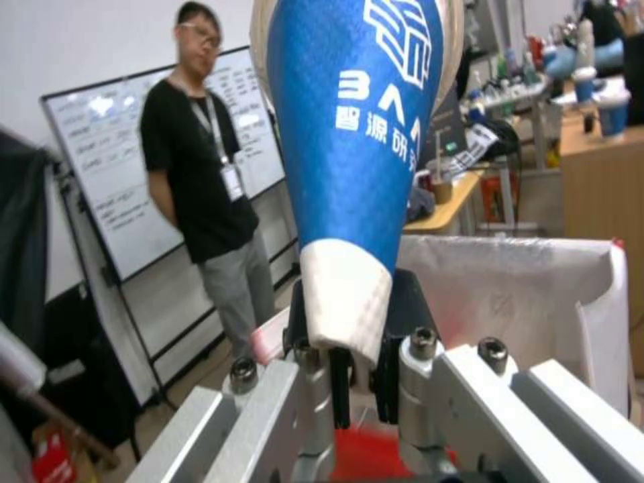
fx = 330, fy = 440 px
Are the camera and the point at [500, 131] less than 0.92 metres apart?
nope
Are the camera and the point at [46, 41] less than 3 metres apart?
yep
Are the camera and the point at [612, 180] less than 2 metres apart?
yep
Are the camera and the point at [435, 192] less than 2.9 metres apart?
yep
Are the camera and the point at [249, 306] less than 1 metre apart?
nope
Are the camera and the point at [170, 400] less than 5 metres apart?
yep
